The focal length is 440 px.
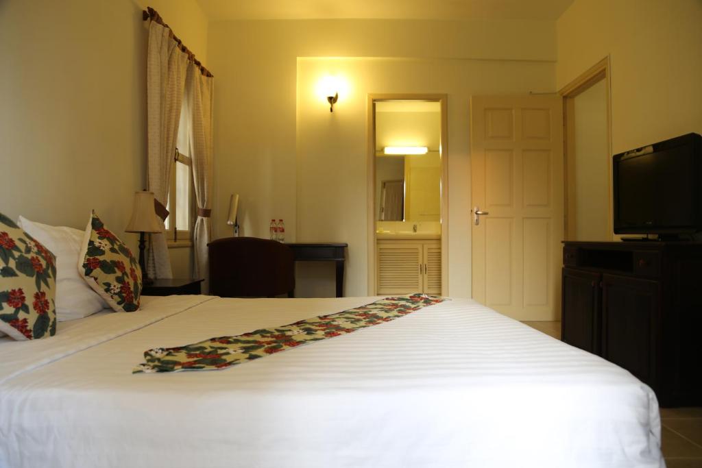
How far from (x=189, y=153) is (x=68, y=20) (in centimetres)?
171

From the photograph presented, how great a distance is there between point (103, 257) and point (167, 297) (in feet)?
1.62

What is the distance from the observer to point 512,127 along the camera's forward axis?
14.4 ft

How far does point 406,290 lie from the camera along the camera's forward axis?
5.12 meters

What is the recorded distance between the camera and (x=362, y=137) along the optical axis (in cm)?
446

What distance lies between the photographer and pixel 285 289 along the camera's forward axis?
375 centimetres

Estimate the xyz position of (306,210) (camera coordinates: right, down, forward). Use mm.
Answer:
(-457, -244, 4488)

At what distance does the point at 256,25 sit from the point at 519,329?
161 inches

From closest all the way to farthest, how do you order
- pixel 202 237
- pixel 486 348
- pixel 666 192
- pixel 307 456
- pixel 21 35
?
pixel 307 456
pixel 486 348
pixel 21 35
pixel 666 192
pixel 202 237

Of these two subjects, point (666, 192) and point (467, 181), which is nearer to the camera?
point (666, 192)

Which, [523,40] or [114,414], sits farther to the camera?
[523,40]

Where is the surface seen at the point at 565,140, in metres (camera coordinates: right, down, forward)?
(2.15, -0.93, 4.41)

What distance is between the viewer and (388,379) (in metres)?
0.95

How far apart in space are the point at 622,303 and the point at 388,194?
11.4 ft

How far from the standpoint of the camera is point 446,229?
4426mm

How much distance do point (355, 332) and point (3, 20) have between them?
2026 millimetres

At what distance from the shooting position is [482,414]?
89 cm

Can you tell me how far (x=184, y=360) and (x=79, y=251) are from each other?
105 centimetres

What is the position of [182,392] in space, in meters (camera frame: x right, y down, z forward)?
(-0.34, 0.32, 0.90)

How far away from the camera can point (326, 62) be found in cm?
446

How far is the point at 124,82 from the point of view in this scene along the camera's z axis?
2.87 m

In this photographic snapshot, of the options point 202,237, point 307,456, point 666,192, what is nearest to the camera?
point 307,456

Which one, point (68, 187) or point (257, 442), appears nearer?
point (257, 442)
